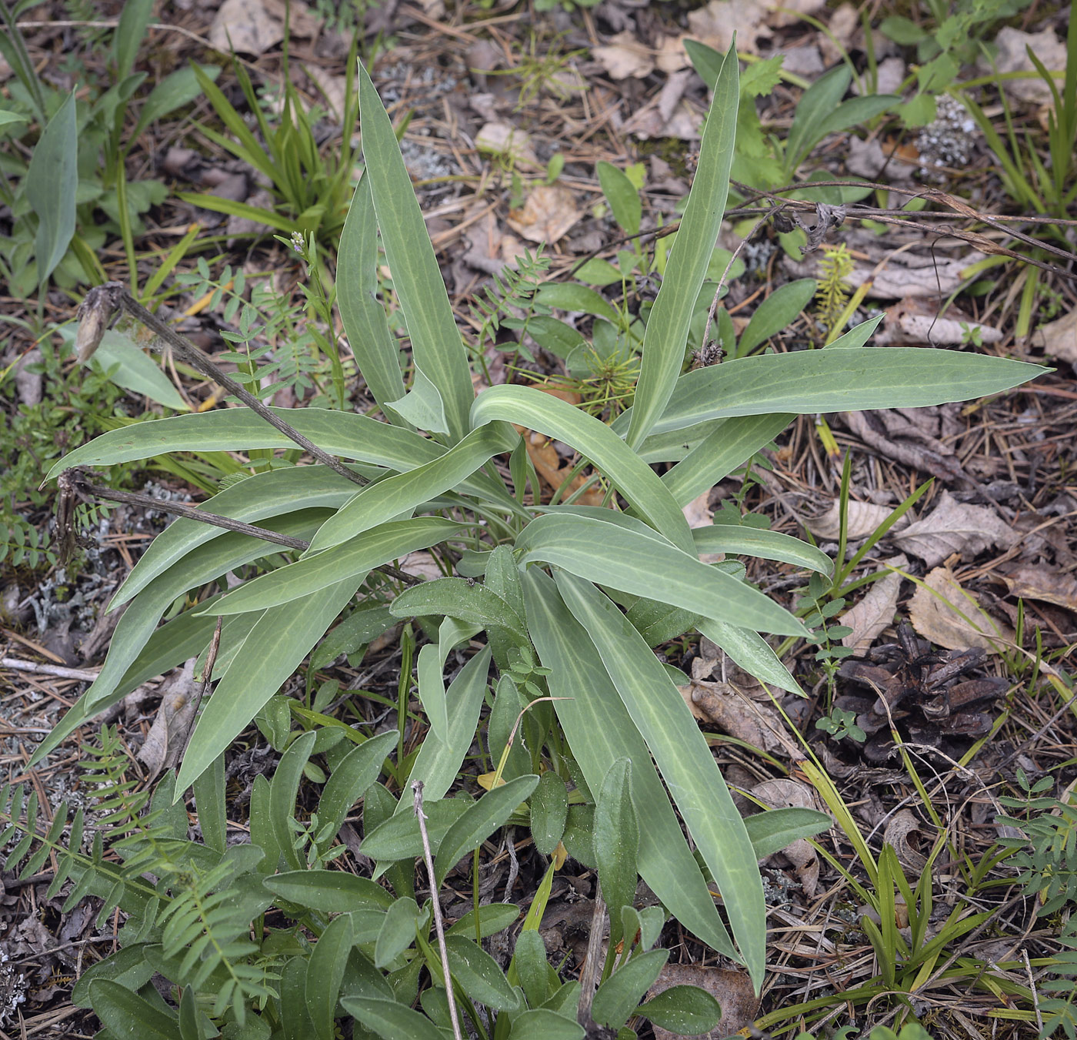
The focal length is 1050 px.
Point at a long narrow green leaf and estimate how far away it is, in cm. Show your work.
Location: (680, 762)
Endpoints: (560, 571), (761, 982)
Span in the image = sqrt((761 - 560)**2 + (982 - 571)**2) = 458 px
True span ~ 13.0 cm
Depth = focal length * true span / span in the image = 1050 * 13.0 / 458 = 29.8 cm
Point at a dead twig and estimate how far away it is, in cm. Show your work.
Location: (190, 355)
Endpoints: (86, 296), (368, 482)
Span in the image = sqrt((368 - 86)**2 + (482 - 296)**2) = 338 px
True span ~ 8.6 cm
Depth = focal length * true span / span in the image = 1050 * 8.6 / 338 = 26.7 cm
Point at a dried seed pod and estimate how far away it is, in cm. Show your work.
Location: (96, 318)
Endpoints: (78, 362), (111, 282)
Span in the image = sqrt((111 - 78)**2 + (362 - 282)**2) = 87 px
True span ~ 2.1 cm
Depth = focal length * true span / span in the image = 1050 * 2.1 / 87 = 25.3 cm
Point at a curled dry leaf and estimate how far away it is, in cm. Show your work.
Location: (955, 531)
Endpoints: (893, 539), (1009, 526)
Span in the image = sqrt((1009 - 893)**2 + (539 - 526)**2) = 117 px
True span ~ 4.5 cm
Depth = focal length * true span / span in the image = 1050 * 4.5 / 117 = 40.4 cm
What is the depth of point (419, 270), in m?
0.341
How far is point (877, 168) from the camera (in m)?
0.494
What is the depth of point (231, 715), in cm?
31.3
